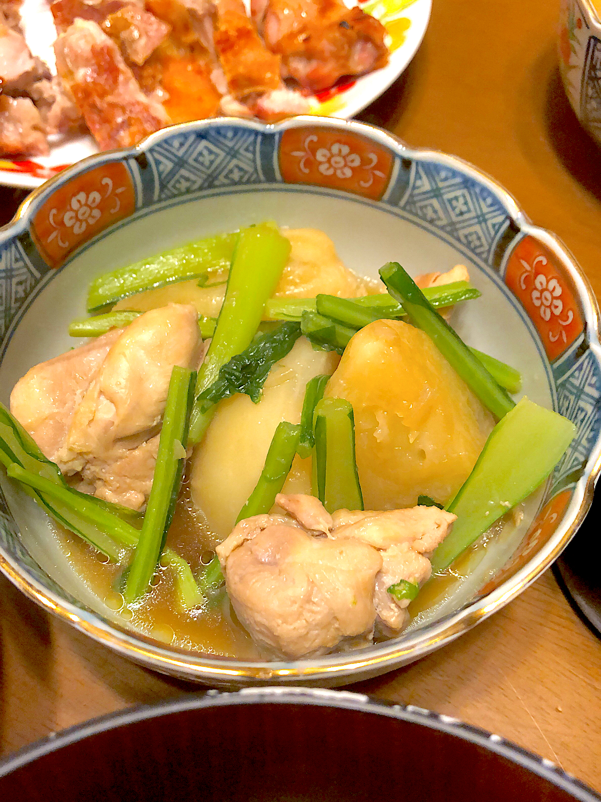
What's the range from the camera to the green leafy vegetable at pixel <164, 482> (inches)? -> 8.2 inches
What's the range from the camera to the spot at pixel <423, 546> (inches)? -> 7.2 inches
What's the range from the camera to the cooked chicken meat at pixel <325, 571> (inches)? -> 6.8 inches
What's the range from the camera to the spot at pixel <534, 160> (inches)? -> 11.5 inches
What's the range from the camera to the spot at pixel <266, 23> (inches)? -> 11.7 inches
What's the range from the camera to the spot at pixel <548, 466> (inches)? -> 7.8 inches
